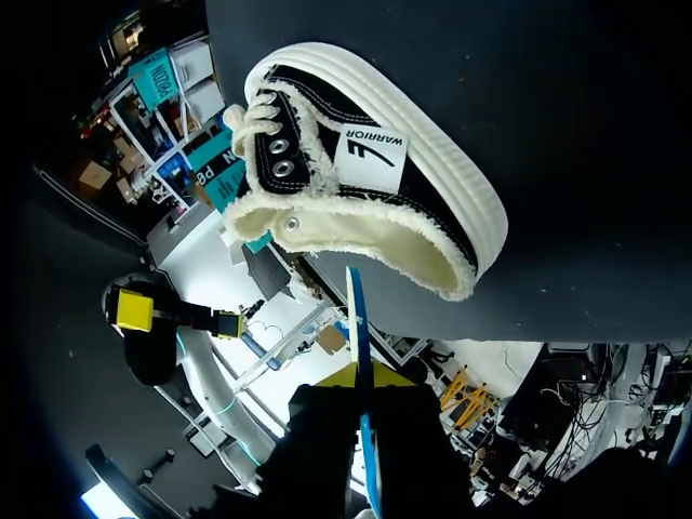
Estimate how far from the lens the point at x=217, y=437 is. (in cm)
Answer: The camera is 107cm from the point at x=217, y=437.
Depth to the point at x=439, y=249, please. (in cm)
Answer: It's about 11cm away.
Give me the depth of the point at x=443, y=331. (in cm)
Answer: 31cm or so.
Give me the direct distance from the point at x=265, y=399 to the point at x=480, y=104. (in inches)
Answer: They're about 134in apart.
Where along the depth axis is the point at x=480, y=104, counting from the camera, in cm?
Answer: Roughly 8cm from the viewpoint.
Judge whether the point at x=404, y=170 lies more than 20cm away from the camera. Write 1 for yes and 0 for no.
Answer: 0
